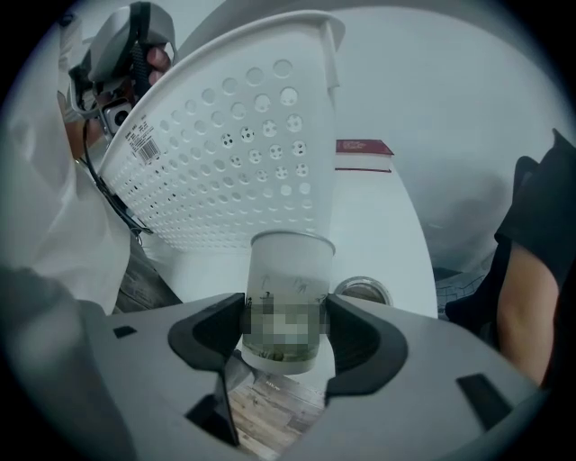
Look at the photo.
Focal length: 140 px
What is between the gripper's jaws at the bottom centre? It is a whitish, translucent cup.
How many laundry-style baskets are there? There is one basket.
Which one's further back, the white perforated basket seen at (243,154) or the white table seen at (379,217)? The white table.
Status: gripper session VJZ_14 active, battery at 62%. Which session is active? Session VJZ_14.
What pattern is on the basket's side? It has rows of small round holes.
Next, the distance between the white perforated basket seen at (243,154) and the translucent white cup seen at (288,270). Round it. About 4 inches.
